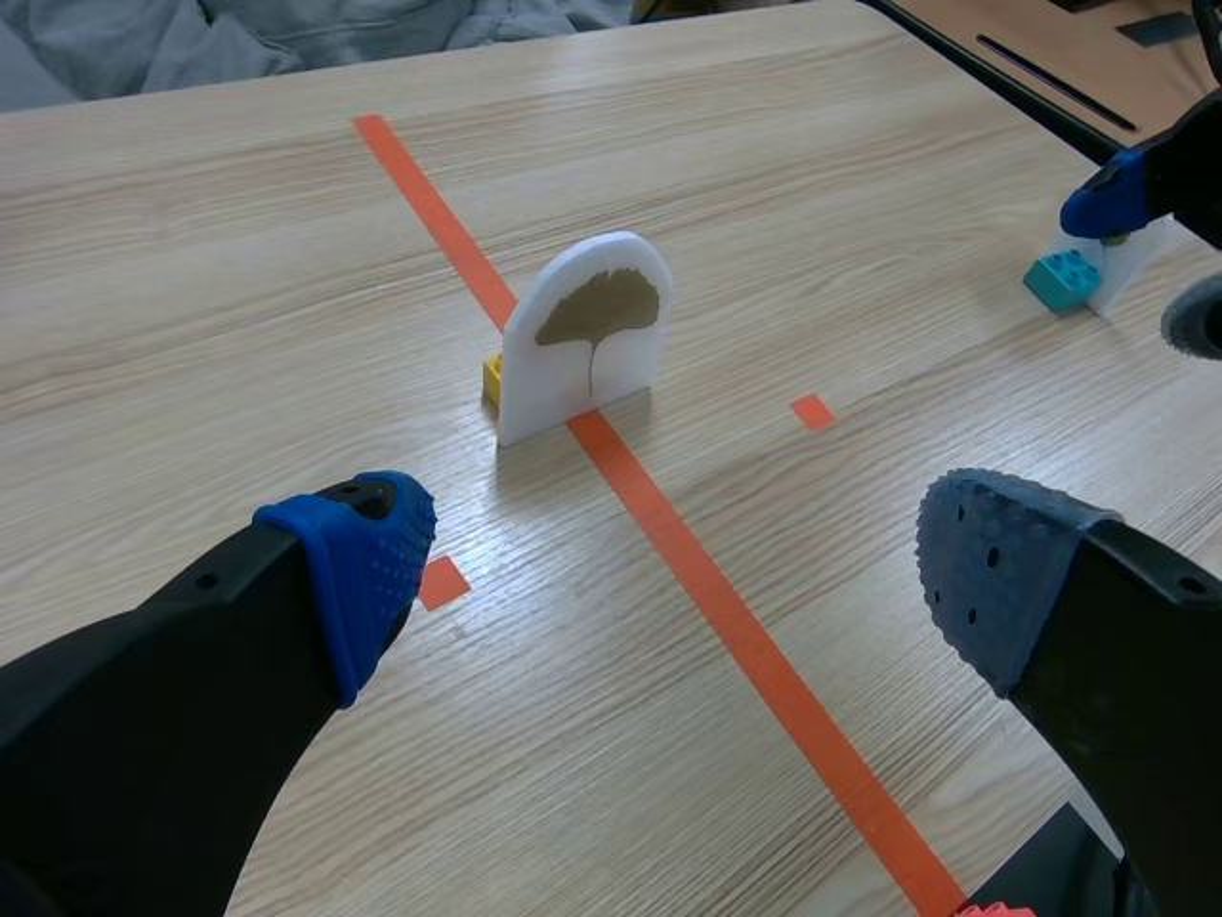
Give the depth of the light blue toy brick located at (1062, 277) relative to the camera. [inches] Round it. 19 in from the camera.
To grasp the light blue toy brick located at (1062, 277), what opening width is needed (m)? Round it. 0.04 m, roughly.
